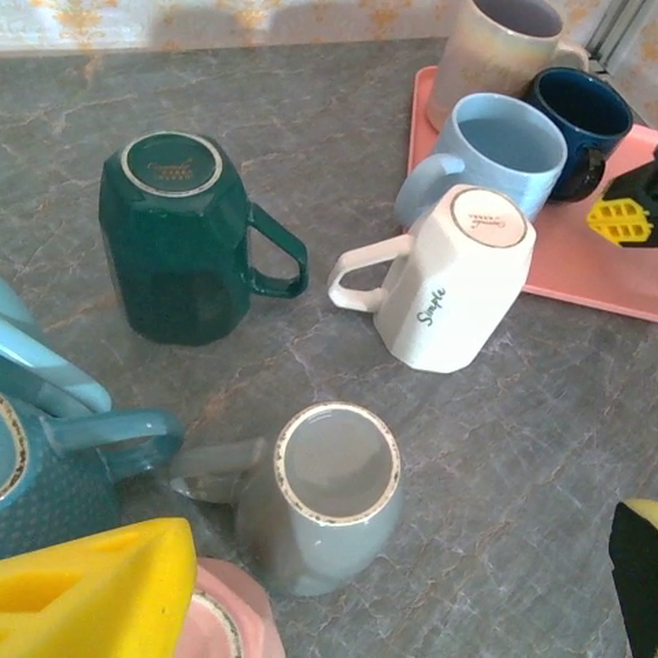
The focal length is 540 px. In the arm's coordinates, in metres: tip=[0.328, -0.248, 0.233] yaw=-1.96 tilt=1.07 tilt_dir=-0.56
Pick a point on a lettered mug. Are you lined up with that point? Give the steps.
Lettered mug: pixel (455, 281)
Where the gripper would land if it went straight down: (276, 636)
Error right in the picture ≈ 0.069 m
Error up in the picture ≈ 0.168 m
Picture right, in the arm's axes = (cos(yaw), sin(yaw)) = (cos(-1.96), sin(-1.96)) = (-0.379, -0.925)
Picture up, in the arm's axes = (-sin(yaw), cos(yaw)) = (0.925, -0.379)
Move = error right × picture right + error up × picture up = 0.069 × (-0.379, -0.925) + 0.168 × (0.925, -0.379) = (0.129, -0.127) m
Goal = tip + move = (0.328, -0.248) + (0.129, -0.127) = (0.457, -0.375) m
Length of the move = √(0.129² + (-0.127)²) = 0.181 m
Lined up (within 0.02 m)? 0.181 ≥ 0.02, so no
